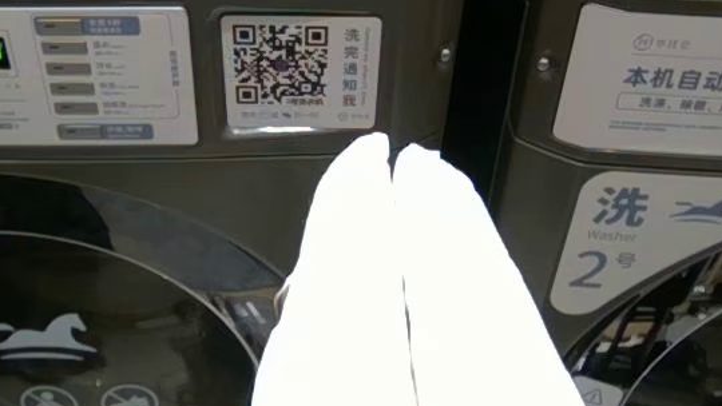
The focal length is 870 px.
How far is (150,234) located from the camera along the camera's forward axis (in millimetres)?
667

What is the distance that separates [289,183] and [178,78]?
0.387 ft

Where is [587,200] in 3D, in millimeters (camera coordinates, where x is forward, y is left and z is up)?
(656, -164, 1)

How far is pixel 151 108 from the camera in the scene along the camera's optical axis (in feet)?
1.90

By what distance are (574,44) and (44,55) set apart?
0.34 meters

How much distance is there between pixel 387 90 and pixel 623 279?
26.0cm

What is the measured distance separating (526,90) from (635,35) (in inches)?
3.39

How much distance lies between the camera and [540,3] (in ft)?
1.91

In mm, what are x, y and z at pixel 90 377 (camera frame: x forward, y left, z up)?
(791, 250, -160)

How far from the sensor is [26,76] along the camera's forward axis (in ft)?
1.82

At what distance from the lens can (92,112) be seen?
576mm

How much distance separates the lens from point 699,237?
2.216 ft

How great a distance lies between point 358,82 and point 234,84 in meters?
0.08

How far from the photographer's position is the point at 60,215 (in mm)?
651

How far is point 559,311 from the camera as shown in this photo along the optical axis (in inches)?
28.87

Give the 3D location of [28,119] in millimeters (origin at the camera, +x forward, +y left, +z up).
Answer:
(577, 222, 56)

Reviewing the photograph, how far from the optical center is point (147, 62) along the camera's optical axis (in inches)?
21.85
